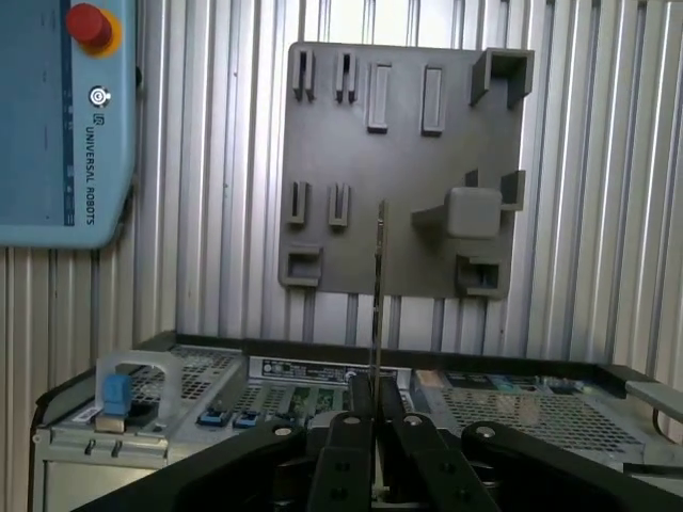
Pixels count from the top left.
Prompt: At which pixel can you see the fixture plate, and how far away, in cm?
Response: 404,159, 36.7 cm

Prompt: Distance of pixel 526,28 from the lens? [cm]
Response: 37.0

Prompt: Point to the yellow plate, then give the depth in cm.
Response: Not found.

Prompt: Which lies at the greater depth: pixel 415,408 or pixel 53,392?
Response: pixel 415,408

